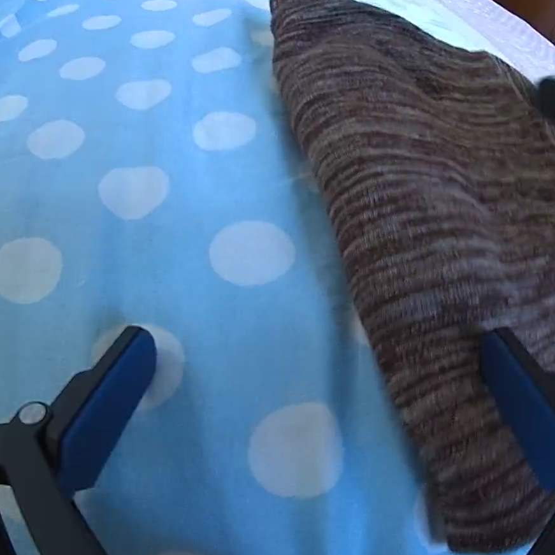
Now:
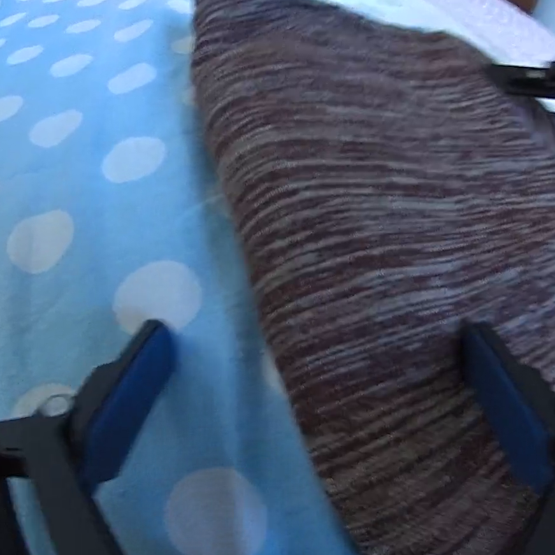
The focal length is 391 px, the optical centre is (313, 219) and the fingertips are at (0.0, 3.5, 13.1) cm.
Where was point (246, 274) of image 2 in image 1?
[336, 241]
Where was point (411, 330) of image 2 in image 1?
[472, 288]
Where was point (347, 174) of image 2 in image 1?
[419, 164]
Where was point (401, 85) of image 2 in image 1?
[449, 97]
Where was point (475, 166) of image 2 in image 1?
[508, 174]
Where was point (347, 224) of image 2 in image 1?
[423, 202]
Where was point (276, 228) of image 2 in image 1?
[365, 202]
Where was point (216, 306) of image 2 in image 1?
[307, 265]
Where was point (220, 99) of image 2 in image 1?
[307, 93]
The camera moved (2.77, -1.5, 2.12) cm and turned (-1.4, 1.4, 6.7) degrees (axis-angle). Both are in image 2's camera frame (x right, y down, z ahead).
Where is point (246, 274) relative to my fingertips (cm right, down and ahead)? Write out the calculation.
Match in image 1: (336, 241)
Lens distortion: small
Corrected for the turn = (336, 241) rotated by (1.4, -1.4, -6.7) degrees = (328, 229)
Disparity in x = 328 - 246 = 82 px
Pixels from centre = 328 - 313 = 15 px
Depth = (focal length · move right - pixels from centre · move ahead) / disparity = (391 · 2.77 - 15 · 2.12) / 82 = (1083.07 - 31.8) / 82 = 1051.27 / 82 = 12.8 cm
Right of the camera = (x - centre x) · depth / focal length = (246 - 313) · 12.8 / 391 = -2.2 cm
Down from the camera = (y - centre y) · depth / focal length = (274 - 219) · 12.8 / 391 = 1.8 cm
Offset = (right, down, depth) - fingertips = (-2.2, 1.8, 12.8) - (0.0, 3.5, 13.1) = (-2.2, -1.7, -0.3) cm
Between the fingers? maybe
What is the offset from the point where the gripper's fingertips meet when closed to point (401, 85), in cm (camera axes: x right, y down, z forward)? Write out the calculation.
Match in image 1: (449, 97)
Lens distortion: too large to triangulate
Estimated depth ≈ 18.8 cm
Right of the camera ≈ 4.5 cm
Down from the camera ≈ -6.9 cm
Offset = (right, down, depth) - fingertips = (4.5, -6.9, 18.8) - (0.0, 3.5, 13.1) = (4.5, -10.4, 5.7) cm
Between the fingers? no
